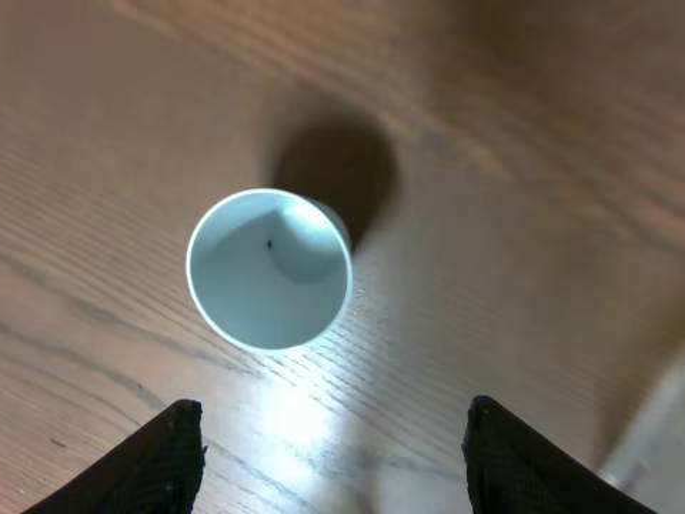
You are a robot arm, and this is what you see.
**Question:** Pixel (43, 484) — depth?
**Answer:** About 35.2 centimetres.

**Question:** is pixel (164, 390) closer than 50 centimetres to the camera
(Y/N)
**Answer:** Y.

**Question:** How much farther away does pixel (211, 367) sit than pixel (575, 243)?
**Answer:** About 4.4 centimetres.

